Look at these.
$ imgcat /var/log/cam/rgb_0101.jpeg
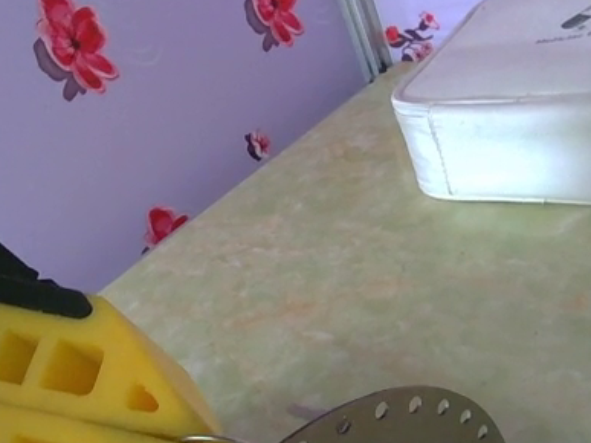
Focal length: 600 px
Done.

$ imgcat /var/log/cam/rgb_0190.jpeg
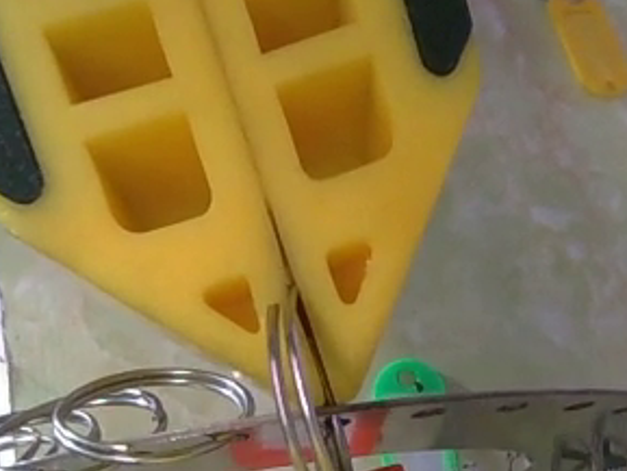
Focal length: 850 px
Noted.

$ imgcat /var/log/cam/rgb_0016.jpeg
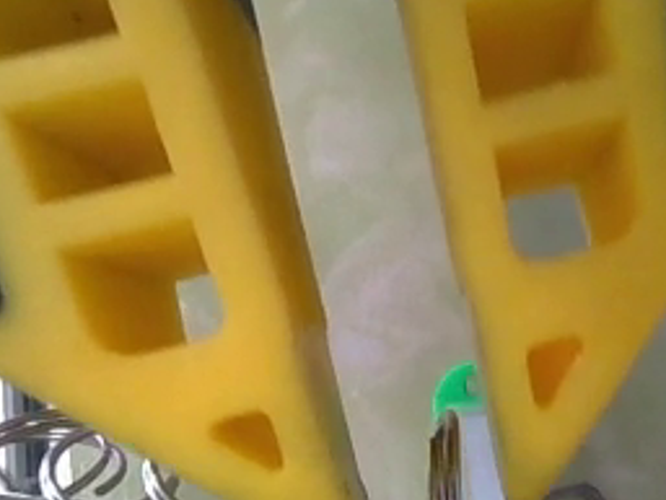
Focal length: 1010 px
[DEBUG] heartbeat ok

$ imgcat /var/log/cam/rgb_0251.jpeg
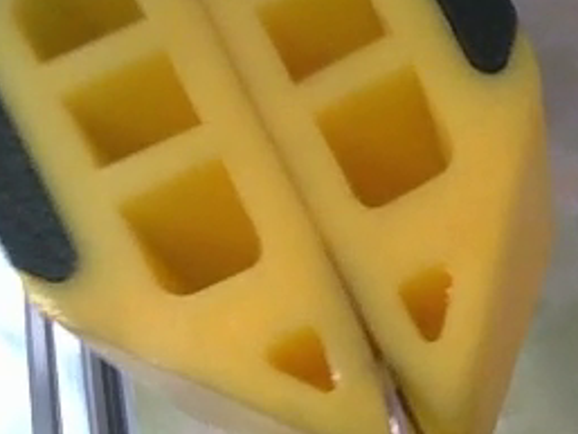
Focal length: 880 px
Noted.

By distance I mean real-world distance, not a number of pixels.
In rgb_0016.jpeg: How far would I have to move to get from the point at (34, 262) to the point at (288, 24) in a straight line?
approx. 21.7 cm
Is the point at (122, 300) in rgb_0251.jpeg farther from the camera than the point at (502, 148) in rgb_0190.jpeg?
no
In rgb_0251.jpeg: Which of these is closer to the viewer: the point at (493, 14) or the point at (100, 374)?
the point at (493, 14)
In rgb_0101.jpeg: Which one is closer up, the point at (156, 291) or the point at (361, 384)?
the point at (361, 384)
